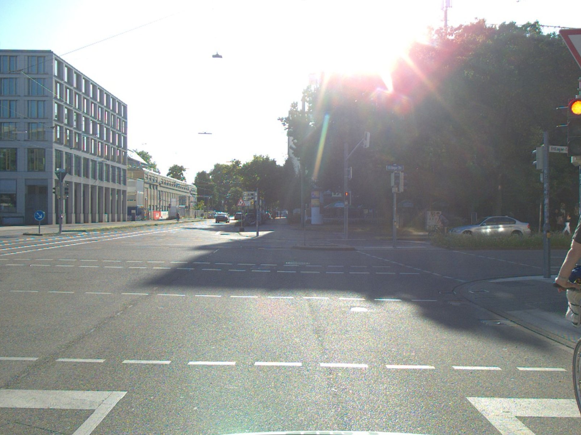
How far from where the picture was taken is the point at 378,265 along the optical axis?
18331 mm

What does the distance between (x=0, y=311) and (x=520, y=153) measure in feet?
134

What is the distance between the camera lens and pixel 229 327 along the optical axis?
8132 mm

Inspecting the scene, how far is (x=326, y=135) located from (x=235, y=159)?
113ft

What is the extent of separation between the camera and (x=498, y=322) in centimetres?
917

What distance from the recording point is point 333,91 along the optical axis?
4796 centimetres

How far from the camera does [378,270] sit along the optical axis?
1673 centimetres

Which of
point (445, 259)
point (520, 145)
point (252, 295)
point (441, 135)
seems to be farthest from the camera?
point (520, 145)

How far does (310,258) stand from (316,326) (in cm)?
1203

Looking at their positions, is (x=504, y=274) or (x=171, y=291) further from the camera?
(x=504, y=274)

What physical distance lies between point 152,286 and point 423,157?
33.7m

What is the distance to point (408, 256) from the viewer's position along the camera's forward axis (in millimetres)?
21232

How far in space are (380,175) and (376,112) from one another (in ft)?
20.3

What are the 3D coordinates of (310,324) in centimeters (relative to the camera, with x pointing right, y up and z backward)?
(29, -149, -853)

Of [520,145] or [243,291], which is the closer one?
[243,291]

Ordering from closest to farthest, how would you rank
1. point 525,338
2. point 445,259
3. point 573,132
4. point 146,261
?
point 525,338
point 573,132
point 146,261
point 445,259

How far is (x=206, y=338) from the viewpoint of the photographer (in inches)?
290

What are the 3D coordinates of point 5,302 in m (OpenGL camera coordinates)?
(-4.77, -1.36, -9.91)

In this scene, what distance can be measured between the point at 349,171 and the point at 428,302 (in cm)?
3116

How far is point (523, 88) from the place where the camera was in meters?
43.5

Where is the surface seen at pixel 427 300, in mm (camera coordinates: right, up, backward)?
(2634, -1517, -11229)

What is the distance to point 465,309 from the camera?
33.8ft

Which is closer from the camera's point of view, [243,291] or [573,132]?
[573,132]
